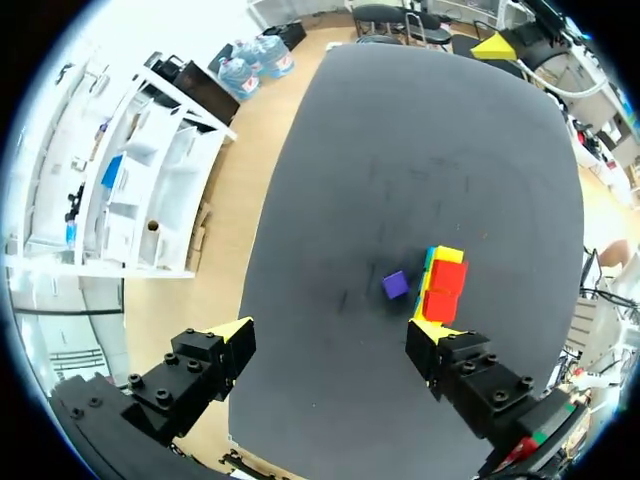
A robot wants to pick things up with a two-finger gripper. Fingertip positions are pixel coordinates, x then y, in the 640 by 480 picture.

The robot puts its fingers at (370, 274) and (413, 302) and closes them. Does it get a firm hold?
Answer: Yes

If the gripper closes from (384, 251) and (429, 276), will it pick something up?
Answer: No

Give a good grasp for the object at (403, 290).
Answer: [[378, 290], [411, 276]]

